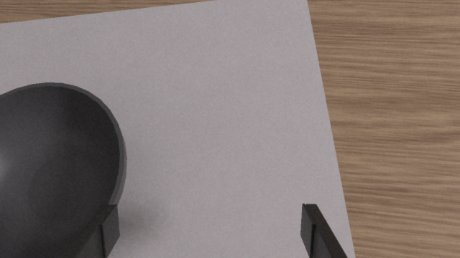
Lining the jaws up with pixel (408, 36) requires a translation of 164 mm right and 93 mm up.
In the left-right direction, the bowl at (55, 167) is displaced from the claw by 126 mm left.
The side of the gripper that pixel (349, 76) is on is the right.
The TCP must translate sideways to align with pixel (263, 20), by 42 mm right.
